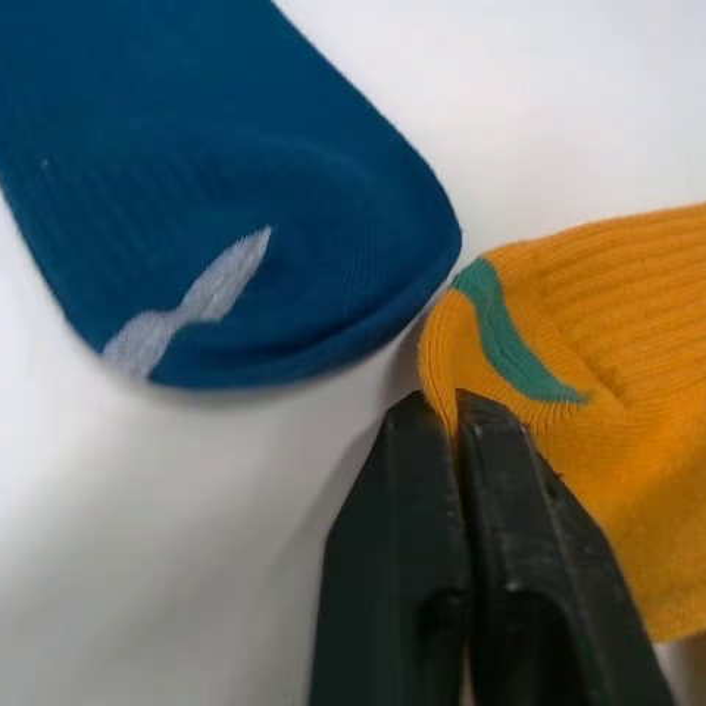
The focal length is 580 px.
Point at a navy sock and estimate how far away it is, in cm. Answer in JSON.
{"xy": [233, 227], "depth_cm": 10.7}
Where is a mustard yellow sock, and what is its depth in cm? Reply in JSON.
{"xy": [671, 349], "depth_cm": 11.3}
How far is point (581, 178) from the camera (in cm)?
13.5
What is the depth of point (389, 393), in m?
0.10
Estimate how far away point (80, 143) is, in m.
0.11
